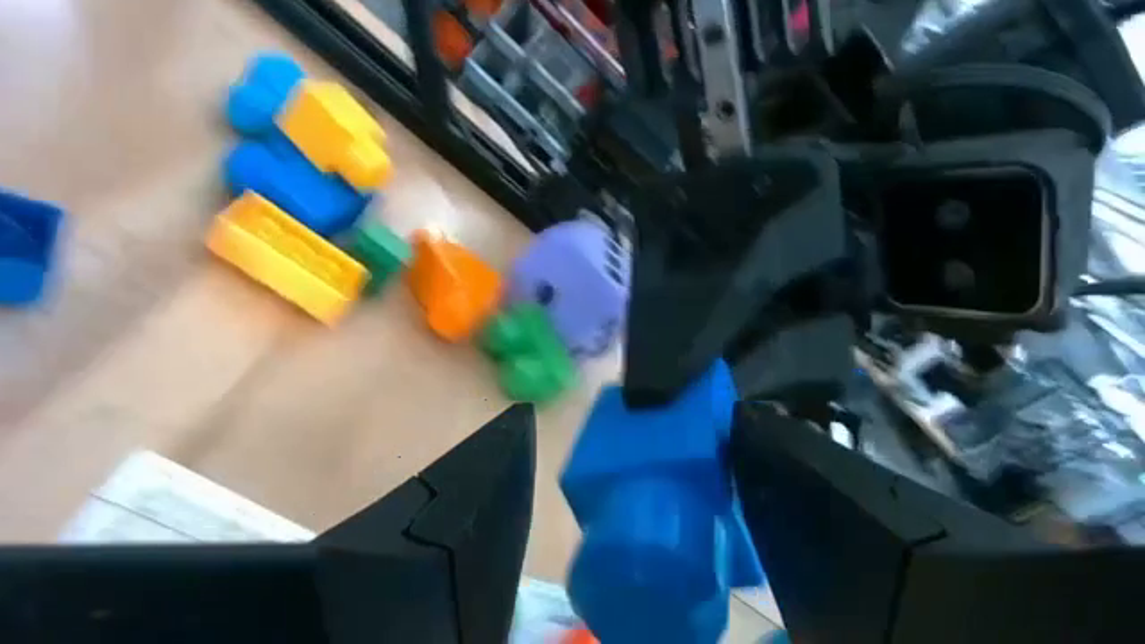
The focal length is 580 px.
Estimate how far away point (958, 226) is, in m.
0.164
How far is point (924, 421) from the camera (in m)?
2.729
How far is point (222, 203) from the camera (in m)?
0.291
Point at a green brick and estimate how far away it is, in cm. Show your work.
Location: (380, 249)
Edge pixels: (355, 234), (392, 274)
Span in the image = √((392 − 355)² + (274 − 234)²) = 54 px
Real span ≈ 2.8 cm
Distance = focal length × real span / span in the image = 580 × 2.8 / 54 = 30.1 cm
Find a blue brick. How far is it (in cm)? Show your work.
Location: (29, 217)
Edge pixels: (31, 201), (31, 301)
Span in the image = 301 − 201 = 100 px
Real span ≈ 3.5 cm
Distance = focal length × real span / span in the image = 580 × 3.5 / 100 = 20.3 cm
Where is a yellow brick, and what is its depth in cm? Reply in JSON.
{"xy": [256, 238], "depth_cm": 26.2}
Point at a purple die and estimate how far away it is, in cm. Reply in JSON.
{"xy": [575, 265], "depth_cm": 38.8}
